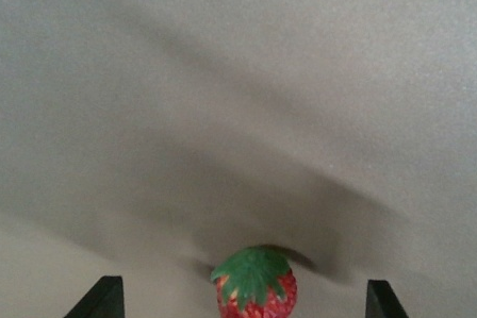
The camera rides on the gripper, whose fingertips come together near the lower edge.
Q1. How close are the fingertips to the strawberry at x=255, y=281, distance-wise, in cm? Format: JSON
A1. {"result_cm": 1.8}

